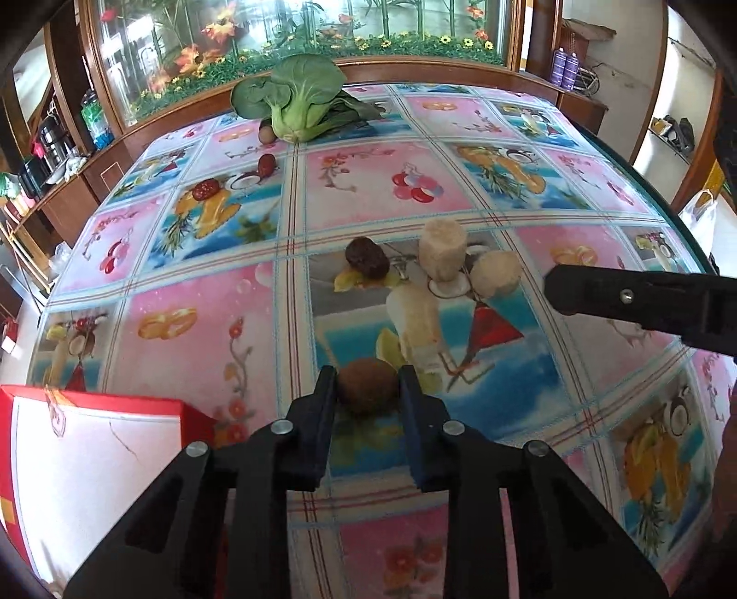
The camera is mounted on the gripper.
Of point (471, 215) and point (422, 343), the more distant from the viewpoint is point (471, 215).
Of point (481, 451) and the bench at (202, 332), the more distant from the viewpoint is the bench at (202, 332).
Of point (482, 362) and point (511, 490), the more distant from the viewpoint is point (482, 362).
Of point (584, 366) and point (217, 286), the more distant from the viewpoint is point (217, 286).
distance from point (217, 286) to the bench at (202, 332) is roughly 3.3cm
